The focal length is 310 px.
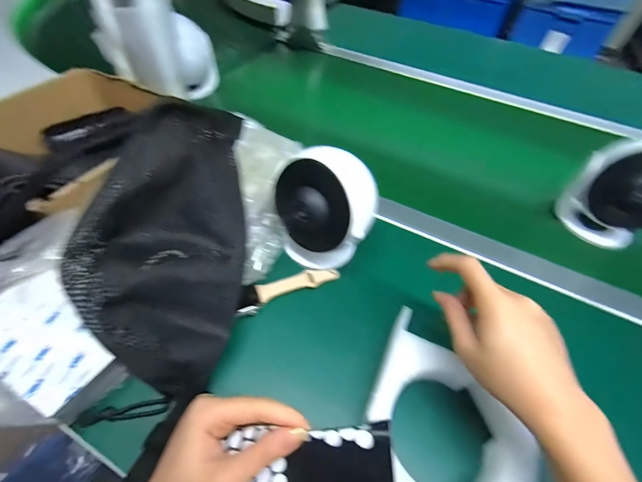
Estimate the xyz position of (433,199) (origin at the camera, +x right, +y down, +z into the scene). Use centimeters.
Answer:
(20.2, -7.4, 56.1)

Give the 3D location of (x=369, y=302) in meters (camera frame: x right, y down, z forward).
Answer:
(0.050, 0.064, 0.321)

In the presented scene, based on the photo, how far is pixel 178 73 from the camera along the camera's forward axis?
0.460 meters

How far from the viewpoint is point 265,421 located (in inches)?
7.91

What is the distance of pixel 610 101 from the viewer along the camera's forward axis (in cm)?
79.5

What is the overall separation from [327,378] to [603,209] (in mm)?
387

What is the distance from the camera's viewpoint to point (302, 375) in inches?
11.80

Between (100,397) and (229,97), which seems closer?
(100,397)

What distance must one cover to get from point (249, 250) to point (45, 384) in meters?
0.183

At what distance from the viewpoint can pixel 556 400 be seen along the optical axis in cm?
18.5

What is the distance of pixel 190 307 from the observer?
0.787ft

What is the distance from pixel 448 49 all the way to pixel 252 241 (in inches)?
43.37

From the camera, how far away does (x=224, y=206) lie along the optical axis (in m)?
0.311

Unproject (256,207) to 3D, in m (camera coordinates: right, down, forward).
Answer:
(-0.071, -0.037, 0.341)

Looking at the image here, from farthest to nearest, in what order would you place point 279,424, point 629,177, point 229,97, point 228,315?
point 229,97
point 629,177
point 228,315
point 279,424

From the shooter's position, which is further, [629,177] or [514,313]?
[629,177]

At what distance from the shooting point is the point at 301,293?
330 millimetres

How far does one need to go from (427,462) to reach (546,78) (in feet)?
3.520

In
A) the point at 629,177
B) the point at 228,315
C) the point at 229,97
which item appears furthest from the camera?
the point at 229,97

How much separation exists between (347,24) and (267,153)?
944mm

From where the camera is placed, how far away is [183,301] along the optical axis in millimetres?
237

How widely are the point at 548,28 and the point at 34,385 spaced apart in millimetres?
2149
